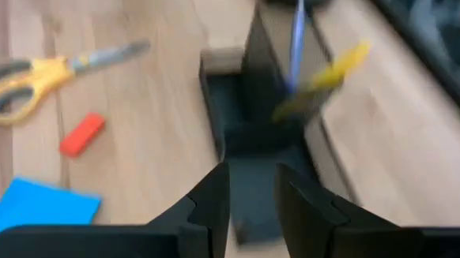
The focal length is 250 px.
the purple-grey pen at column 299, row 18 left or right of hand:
Right.
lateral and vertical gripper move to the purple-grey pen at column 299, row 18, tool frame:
Right: 6.3 centimeters, up: 7.0 centimeters.
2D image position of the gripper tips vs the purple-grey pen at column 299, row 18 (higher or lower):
Lower.
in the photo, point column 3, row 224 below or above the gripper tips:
Below.
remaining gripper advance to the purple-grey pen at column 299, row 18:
18.1 centimeters.
